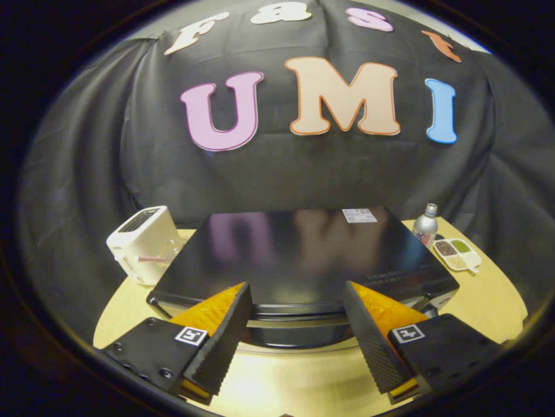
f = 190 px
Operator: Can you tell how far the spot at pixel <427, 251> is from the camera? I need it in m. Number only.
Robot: 0.170
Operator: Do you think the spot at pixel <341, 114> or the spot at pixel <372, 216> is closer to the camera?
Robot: spot at pixel <372, 216>
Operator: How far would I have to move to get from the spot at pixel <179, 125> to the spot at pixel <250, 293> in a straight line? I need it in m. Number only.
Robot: 0.663
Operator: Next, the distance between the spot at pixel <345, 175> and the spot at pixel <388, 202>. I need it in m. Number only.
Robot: 0.204
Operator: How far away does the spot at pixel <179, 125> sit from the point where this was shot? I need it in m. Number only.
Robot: 0.541
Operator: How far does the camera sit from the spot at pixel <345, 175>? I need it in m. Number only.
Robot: 0.572
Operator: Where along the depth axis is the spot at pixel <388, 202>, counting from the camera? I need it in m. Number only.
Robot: 0.598
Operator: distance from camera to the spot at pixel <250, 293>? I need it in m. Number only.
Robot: 0.141
